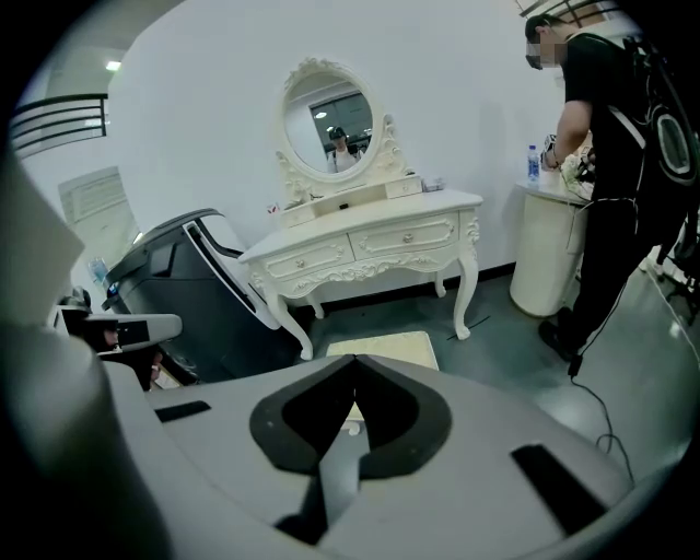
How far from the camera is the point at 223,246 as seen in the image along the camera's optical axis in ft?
2.344

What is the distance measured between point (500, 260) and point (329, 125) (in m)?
1.422

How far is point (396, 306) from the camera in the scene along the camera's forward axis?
3.938ft

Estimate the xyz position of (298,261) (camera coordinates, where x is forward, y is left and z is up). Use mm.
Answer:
(612, 211, 56)

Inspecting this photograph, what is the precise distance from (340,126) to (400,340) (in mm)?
994

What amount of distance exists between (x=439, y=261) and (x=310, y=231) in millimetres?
505

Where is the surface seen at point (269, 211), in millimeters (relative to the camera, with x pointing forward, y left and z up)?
(798, 448, 348)

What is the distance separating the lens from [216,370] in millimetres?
507

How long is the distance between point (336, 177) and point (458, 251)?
2.209 ft

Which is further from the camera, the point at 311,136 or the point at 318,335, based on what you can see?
the point at 318,335

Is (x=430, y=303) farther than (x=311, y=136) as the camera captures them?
Yes

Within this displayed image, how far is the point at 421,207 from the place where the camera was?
1.642 ft

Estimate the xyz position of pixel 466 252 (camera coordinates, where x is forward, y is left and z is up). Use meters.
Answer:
(0.565, -0.439, 0.095)

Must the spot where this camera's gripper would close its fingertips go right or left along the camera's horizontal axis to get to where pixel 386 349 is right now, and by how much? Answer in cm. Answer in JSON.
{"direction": "right", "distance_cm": 12.1}

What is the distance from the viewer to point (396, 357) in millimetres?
521

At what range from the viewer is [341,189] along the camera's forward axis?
807mm

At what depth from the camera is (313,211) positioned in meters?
0.811

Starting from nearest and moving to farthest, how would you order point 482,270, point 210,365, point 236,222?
1. point 210,365
2. point 236,222
3. point 482,270

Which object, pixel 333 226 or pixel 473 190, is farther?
pixel 473 190

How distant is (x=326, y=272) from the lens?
0.657 m

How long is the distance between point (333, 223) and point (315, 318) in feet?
3.090

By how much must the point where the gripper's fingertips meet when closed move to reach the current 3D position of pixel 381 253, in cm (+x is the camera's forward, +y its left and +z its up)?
(49.4, -11.0, 13.9)

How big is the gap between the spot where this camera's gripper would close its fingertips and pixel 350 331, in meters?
1.076

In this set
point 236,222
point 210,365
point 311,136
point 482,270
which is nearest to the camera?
point 210,365

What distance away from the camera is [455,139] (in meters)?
0.628

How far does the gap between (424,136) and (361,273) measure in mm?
774

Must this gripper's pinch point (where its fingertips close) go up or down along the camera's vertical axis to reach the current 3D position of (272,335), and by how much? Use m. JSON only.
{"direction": "down", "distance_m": 0.300}
